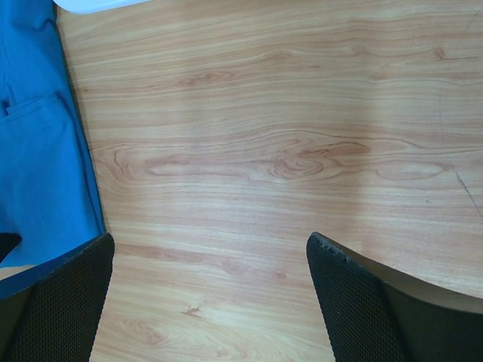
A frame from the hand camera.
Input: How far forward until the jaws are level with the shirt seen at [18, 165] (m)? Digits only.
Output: 0.195
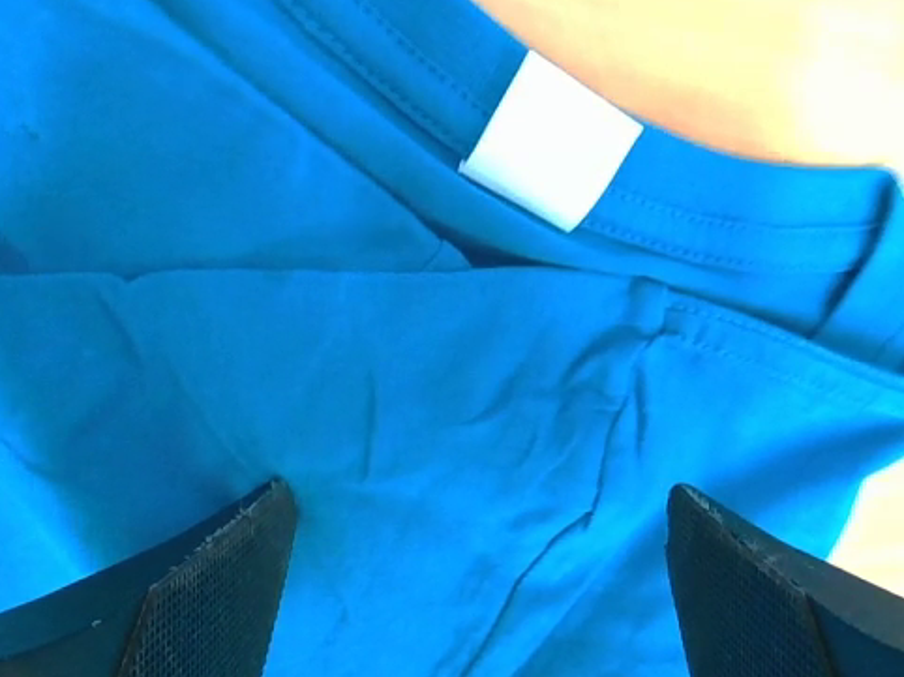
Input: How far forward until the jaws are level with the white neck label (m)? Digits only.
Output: 0.042
